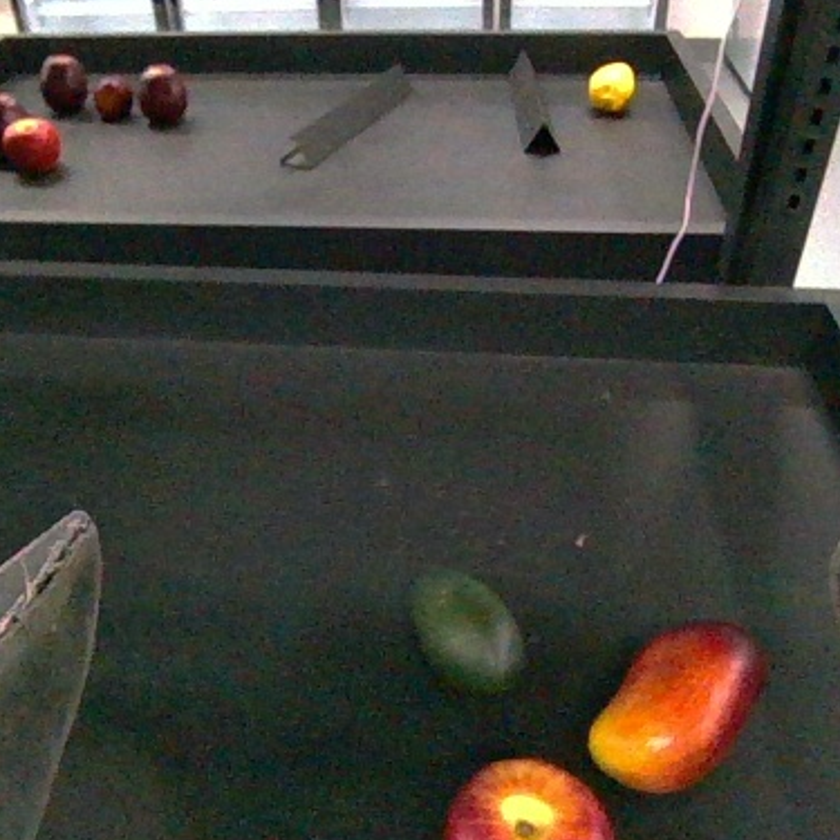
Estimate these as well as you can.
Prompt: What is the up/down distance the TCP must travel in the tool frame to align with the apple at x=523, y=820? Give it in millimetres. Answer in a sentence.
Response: In the tool frame, the up-or-down offset from the tool line to the apple at x=523, y=820 is 323 millimetres down.

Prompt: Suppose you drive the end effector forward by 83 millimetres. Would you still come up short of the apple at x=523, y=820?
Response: Yes

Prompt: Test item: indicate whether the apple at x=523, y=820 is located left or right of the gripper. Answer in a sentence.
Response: In this image, the apple at x=523, y=820 sits on the gripper's right.

